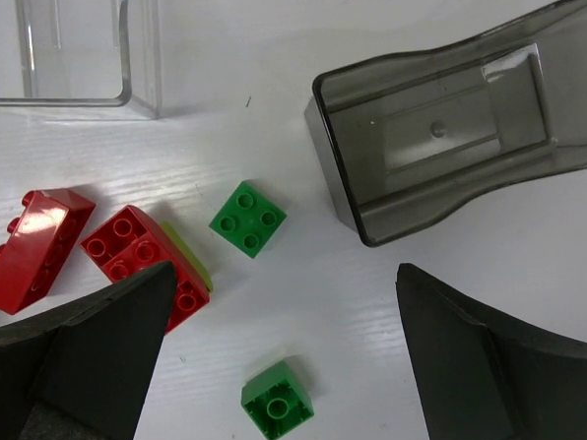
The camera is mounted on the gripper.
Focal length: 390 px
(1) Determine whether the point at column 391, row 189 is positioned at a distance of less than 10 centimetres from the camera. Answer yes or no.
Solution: No
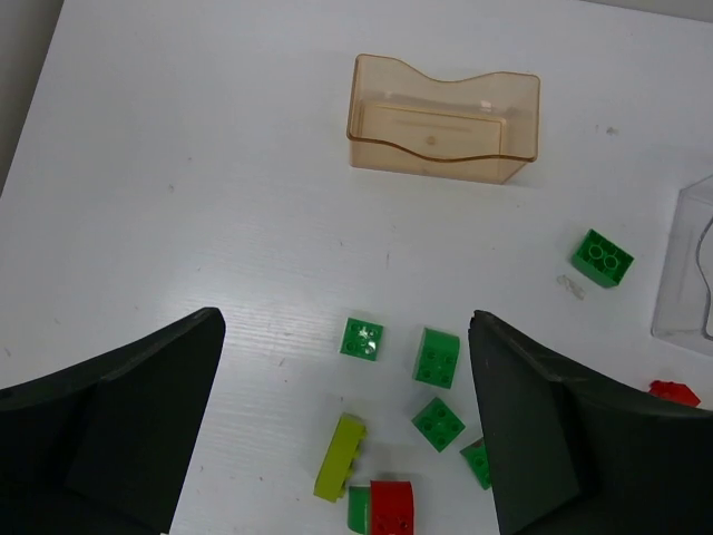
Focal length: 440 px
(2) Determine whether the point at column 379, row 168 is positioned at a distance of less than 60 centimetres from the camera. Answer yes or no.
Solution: Yes
